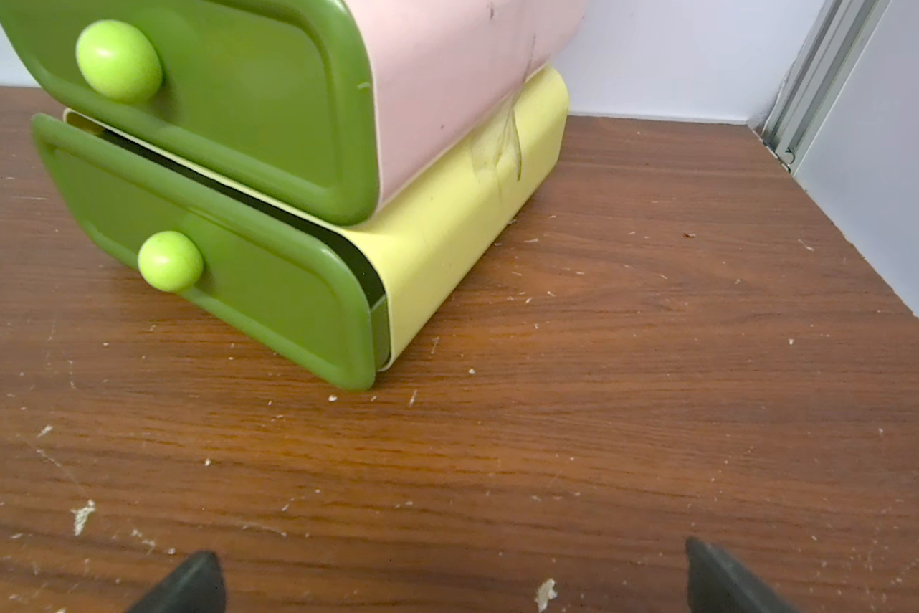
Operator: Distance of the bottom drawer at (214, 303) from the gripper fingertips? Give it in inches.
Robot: 7.0
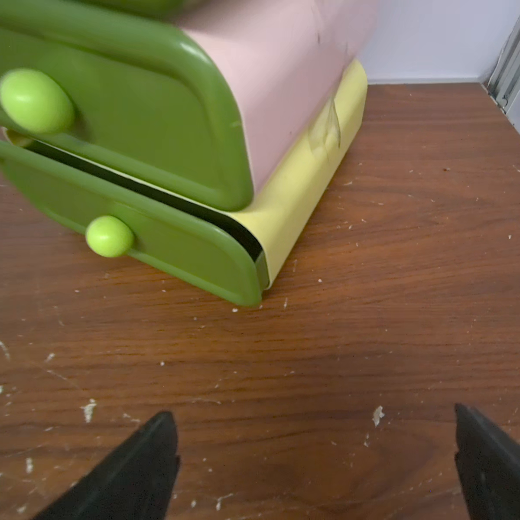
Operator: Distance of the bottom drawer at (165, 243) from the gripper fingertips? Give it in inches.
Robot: 5.3
